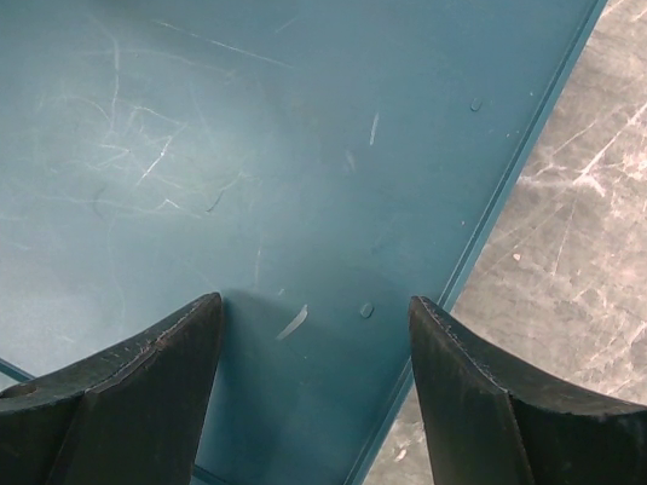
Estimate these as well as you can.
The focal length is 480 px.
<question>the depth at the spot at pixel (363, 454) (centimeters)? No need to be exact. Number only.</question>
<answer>15</answer>
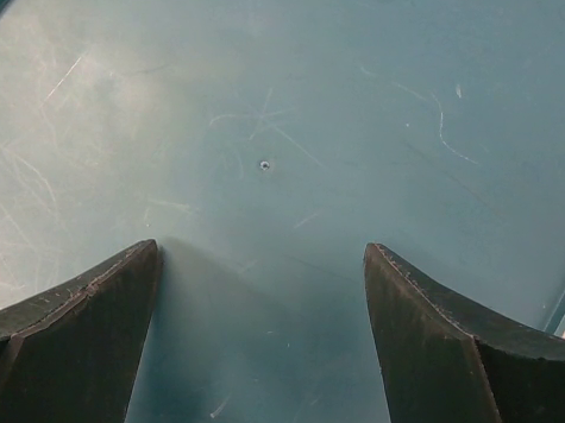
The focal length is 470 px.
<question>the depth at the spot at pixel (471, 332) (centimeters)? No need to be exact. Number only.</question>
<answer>8</answer>
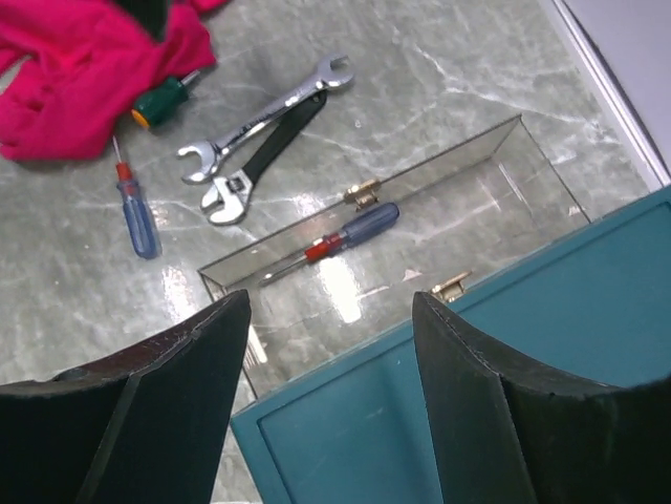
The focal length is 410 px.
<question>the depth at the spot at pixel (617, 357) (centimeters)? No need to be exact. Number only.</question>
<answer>25</answer>
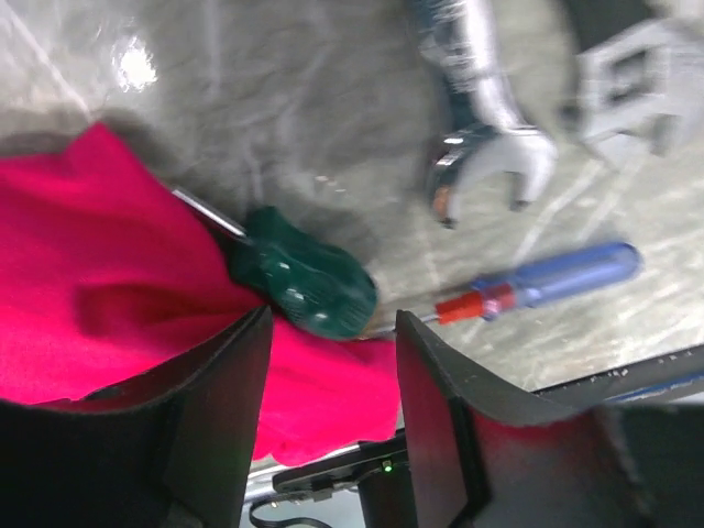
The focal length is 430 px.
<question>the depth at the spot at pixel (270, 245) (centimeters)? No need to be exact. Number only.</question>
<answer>14</answer>
